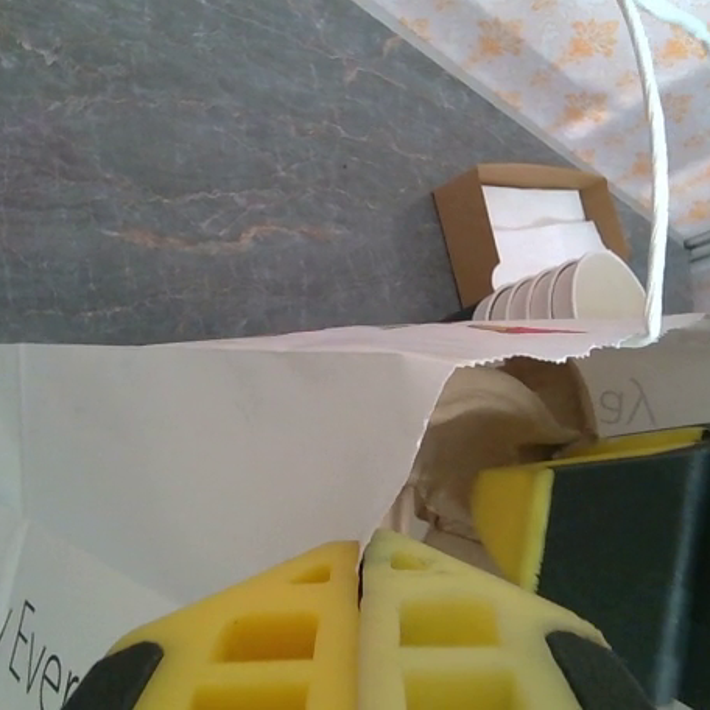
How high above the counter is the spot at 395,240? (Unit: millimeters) Its height is 0 millimeters.
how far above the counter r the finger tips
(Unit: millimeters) I'd estimate 288 millimeters.
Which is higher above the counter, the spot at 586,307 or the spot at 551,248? It's the spot at 586,307.
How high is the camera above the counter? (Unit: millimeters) The camera is at 368 millimeters.
